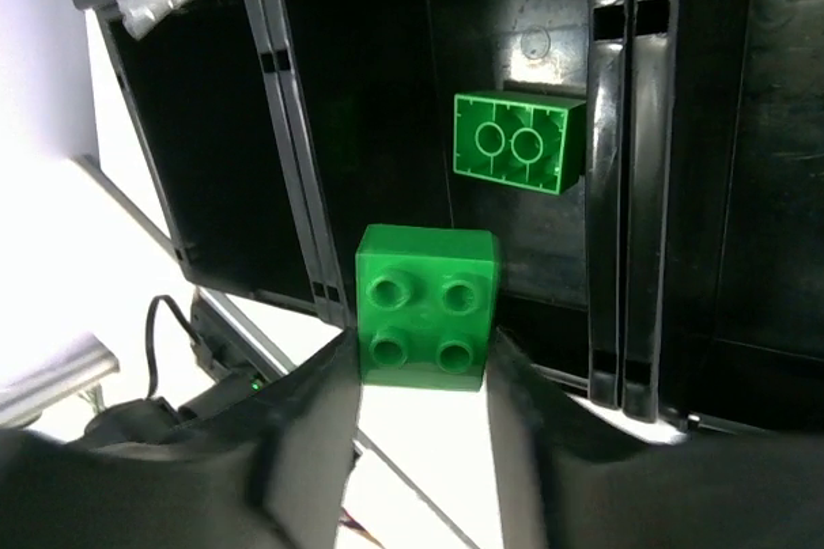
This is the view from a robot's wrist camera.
Quick one: depth of the green lego at pixel x=424, y=307?
~12.9 centimetres

